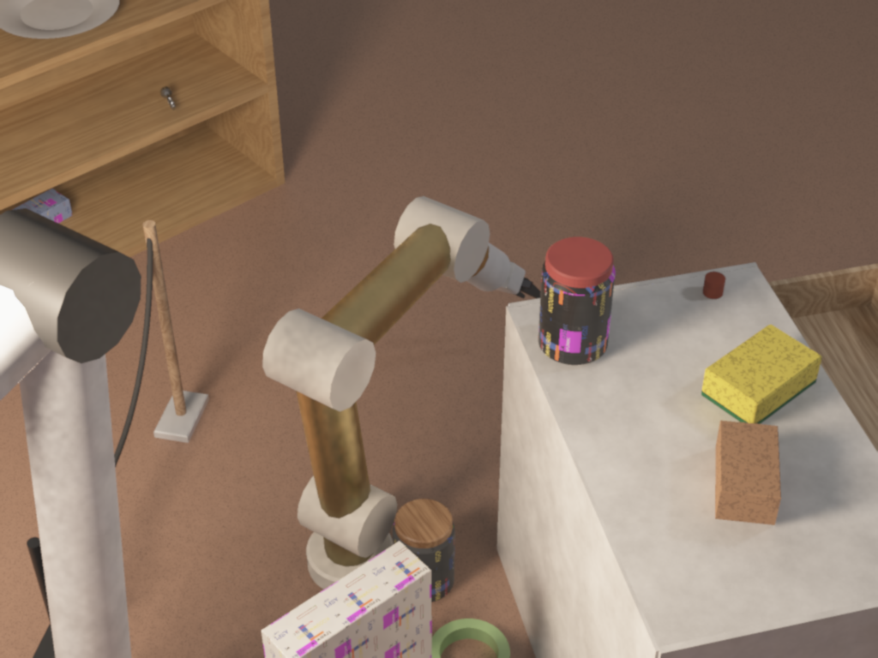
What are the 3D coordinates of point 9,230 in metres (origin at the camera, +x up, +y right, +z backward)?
(0.089, -0.389, -1.320)

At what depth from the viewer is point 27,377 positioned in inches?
53.81

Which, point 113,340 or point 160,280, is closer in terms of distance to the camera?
point 113,340

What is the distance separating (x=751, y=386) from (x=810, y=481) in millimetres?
119

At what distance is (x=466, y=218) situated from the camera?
6.443ft

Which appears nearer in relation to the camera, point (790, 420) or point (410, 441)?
point (790, 420)

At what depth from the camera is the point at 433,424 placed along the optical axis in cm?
220.2

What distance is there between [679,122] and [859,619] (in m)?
1.550

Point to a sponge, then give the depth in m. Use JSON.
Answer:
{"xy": [760, 375], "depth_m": 1.578}

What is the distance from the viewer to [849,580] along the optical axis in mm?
1423

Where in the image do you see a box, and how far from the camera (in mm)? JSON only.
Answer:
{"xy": [747, 473], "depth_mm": 1470}

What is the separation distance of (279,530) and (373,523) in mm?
208

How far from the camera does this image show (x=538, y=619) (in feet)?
6.036

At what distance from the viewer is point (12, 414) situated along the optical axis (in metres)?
2.219

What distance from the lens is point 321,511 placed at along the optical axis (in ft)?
6.230

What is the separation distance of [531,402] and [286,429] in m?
0.615

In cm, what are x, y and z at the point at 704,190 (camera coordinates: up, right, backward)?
(25.0, 47.9, -263.7)

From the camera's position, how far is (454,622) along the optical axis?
6.242ft

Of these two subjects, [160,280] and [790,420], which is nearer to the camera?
[790,420]
